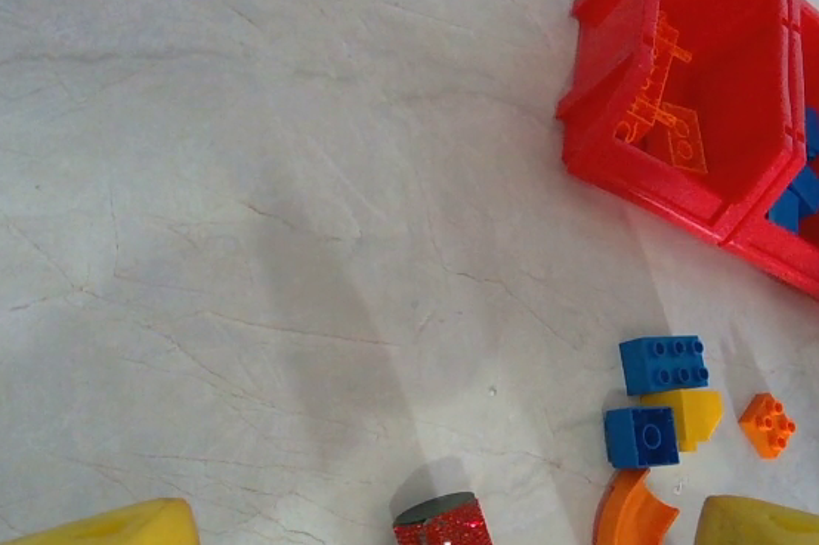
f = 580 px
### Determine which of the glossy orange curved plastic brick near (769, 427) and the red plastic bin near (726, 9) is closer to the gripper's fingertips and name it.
The glossy orange curved plastic brick

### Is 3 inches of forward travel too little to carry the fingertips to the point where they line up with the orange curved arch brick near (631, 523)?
Yes

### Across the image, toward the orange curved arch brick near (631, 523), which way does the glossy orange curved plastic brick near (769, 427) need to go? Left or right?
Left

